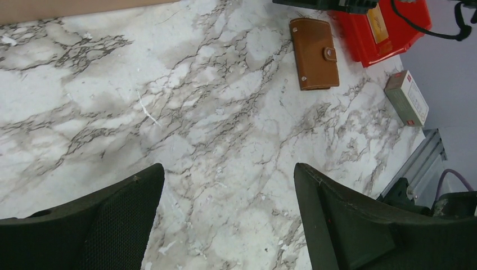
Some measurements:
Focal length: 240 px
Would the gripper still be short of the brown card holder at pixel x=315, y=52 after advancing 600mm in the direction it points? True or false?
False.
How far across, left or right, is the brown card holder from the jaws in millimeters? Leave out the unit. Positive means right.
122
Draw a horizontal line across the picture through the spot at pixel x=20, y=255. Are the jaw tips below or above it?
Above.
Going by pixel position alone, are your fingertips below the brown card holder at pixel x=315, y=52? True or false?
True.
